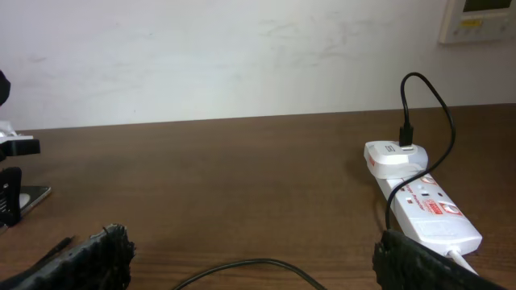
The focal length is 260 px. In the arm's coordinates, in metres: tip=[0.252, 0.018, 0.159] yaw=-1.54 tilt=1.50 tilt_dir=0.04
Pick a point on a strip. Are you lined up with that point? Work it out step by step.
Strip: pixel (423, 209)
Where the gripper would land if lowered straight down: below the image
Error right in the image ≈ 0.178 m
Error up in the image ≈ 0.160 m
Image right, in the arm's axes = (cos(yaw), sin(yaw)) = (cos(-1.54), sin(-1.54)) = (0.031, -1.000)
Image up, in the arm's axes = (-sin(yaw), cos(yaw)) = (1.000, 0.031)
Move = error right · image right + error up · image up = 0.178 · (0.031, -1.000) + 0.160 · (1.000, 0.031) = (0.166, -0.173) m
Target = tip + move = (0.252, 0.018) + (0.166, -0.173) = (0.418, -0.155) m
Length of the move = √(0.166² + (-0.173)²) = 0.240 m
Lined up (within 0.02 m)? 0.240 ≥ 0.02, so no
